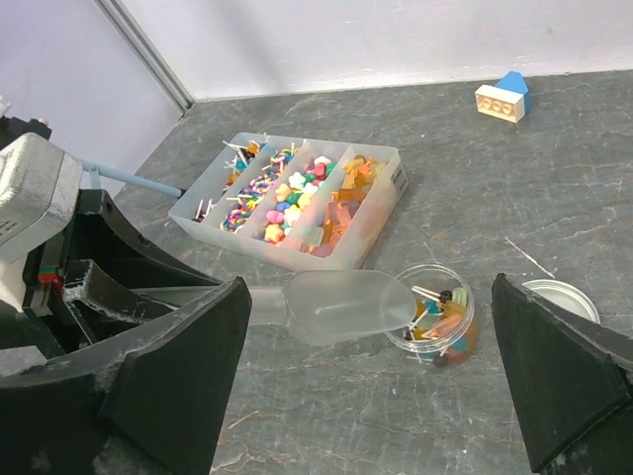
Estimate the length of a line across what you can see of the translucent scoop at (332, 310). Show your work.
Physical size ≈ 5.5 cm
Endpoints: (331, 271), (333, 343)
Apparent size = √((333 − 331)² + (343 − 271)²) = 72 px
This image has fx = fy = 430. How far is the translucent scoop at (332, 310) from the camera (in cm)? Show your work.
Distance from the camera = focal length × physical size ÷ apparent size = 430 × 5.5 ÷ 72 = 32.8 cm
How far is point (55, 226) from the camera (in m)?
0.17
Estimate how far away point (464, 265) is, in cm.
44.9
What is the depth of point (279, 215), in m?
0.54
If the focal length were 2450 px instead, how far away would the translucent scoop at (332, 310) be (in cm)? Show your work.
Distance from the camera = focal length × physical size ÷ apparent size = 2450 × 5.5 ÷ 72 = 187.2 cm
